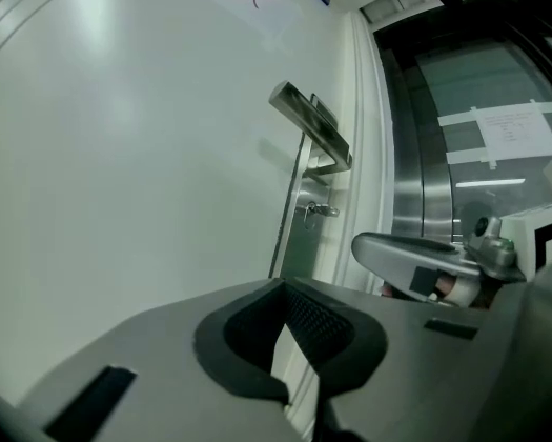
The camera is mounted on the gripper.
Tell me the distance between the camera and the key at (317, 209). Answer in cm. Number only.
Answer:
20.9
nearer the camera? pixel (227, 157) or pixel (390, 197)
Answer:
pixel (227, 157)
How do pixel (264, 199) and pixel (379, 186) compare, which is closer to the camera?
Answer:
pixel (264, 199)
Tell me the distance between the camera and pixel (417, 279). Answer in cm. Number only.
Answer:
7.9
Of pixel (271, 123) and pixel (225, 144), which one is farther from the camera?
Answer:
pixel (271, 123)
Give an estimate of the distance between the key at (317, 209) and pixel (227, 157). Answer in cm. Number only.
Answer:
13.0
Q: distance between pixel (264, 199) and pixel (225, 144), in cm? Number only.
Answer:
7.2
